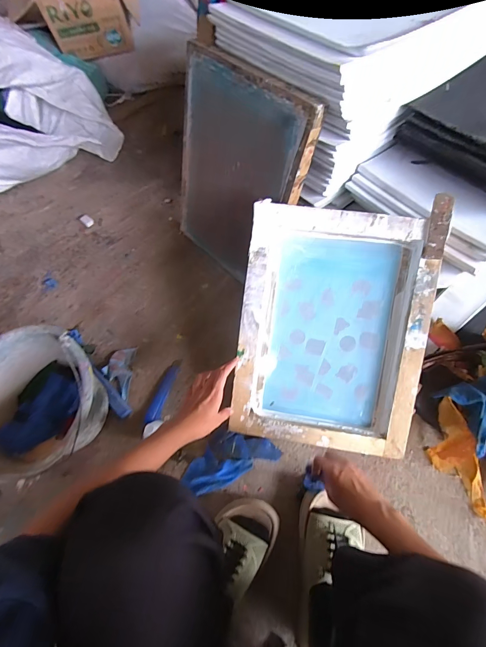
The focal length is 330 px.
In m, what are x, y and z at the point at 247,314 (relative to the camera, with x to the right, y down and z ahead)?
(0.008, -0.016, 0.593)

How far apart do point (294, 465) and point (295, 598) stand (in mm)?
196

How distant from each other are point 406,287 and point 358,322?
0.103 m

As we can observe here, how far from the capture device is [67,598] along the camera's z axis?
9.29 inches

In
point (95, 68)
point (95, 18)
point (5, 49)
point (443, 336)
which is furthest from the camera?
point (95, 68)

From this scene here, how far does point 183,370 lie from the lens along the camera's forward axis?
70.5cm

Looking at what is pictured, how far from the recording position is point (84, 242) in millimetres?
911

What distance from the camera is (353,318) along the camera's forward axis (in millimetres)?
606

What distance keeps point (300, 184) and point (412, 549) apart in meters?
0.543

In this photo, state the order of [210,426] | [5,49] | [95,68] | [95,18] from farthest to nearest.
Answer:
[95,68] > [95,18] > [5,49] > [210,426]

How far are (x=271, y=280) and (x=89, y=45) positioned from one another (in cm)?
118.2

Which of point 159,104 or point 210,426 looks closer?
point 210,426

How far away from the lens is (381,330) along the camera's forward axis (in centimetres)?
60.3

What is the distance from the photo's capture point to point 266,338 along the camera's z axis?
628 mm

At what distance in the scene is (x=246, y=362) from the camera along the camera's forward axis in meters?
0.604

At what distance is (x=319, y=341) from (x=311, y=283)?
0.358 feet

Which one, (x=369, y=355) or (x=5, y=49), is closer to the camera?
(x=369, y=355)

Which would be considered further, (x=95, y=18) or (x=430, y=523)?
(x=95, y=18)

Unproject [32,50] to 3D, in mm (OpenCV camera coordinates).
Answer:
(-599, -778, 942)

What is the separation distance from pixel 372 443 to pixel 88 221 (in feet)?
2.984

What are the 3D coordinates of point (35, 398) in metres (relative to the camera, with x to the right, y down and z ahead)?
(-0.403, 0.145, 0.641)

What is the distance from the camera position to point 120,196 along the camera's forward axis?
0.986m

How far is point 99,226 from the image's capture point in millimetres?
937
